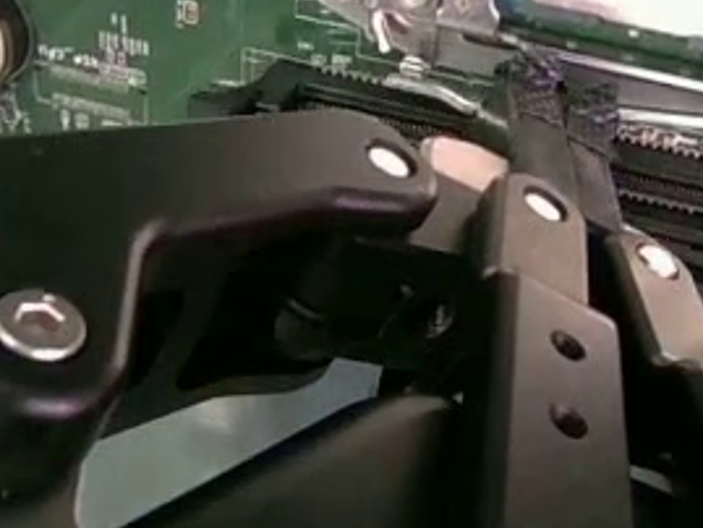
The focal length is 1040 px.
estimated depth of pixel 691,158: 16 centimetres
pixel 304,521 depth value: 7 centimetres
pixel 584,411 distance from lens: 8 centimetres
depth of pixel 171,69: 18 centimetres
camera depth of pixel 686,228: 16 centimetres
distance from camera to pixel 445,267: 11 centimetres
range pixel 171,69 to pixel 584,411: 12 centimetres
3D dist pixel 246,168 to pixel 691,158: 8 centimetres
